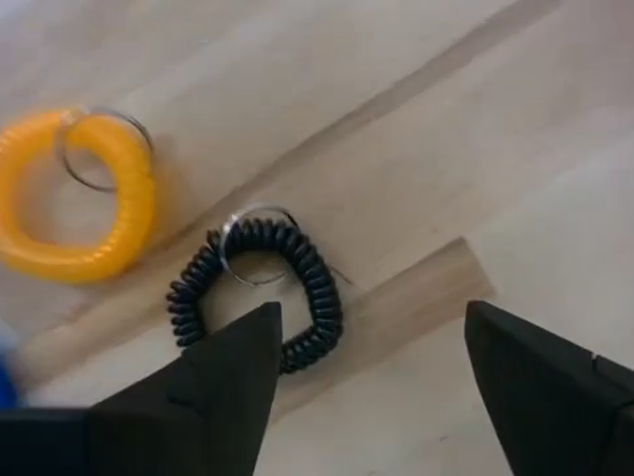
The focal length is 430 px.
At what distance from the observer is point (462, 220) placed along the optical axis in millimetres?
130

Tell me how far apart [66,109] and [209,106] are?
4.1 centimetres

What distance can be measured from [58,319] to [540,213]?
0.155 meters

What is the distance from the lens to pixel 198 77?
128mm

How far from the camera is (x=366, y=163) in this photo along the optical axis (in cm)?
12.9

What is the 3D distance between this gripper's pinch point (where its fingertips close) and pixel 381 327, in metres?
0.028

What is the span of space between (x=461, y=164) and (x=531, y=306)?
1.99 inches

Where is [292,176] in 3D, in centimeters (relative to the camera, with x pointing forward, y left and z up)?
(13.0, 0.7, 1.9)

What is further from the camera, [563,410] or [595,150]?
[595,150]

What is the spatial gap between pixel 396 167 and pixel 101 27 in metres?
0.095

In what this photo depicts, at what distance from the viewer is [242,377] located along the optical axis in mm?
74

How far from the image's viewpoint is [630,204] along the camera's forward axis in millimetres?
128

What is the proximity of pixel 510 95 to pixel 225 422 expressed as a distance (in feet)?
0.384

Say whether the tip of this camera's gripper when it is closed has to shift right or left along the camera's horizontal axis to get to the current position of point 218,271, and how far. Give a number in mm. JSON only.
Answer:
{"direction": "left", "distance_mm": 45}

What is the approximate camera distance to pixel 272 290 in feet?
0.443

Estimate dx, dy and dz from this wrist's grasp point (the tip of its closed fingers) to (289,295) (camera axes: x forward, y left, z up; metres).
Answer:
(0.026, 0.024, 0.002)

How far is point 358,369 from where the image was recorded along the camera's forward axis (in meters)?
0.137

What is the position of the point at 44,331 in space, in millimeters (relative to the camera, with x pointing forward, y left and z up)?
(139, 86, -30)

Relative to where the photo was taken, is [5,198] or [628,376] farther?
[5,198]

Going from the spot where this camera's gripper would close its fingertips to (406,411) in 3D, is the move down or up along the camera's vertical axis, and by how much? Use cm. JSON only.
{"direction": "down", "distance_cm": 3.7}

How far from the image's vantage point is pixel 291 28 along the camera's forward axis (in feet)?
0.410

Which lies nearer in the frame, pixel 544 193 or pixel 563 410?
pixel 563 410

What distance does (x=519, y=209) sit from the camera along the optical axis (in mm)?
129

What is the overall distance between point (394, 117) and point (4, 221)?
0.118 m

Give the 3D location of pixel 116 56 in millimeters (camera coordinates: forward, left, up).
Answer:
(128, 58, 53)
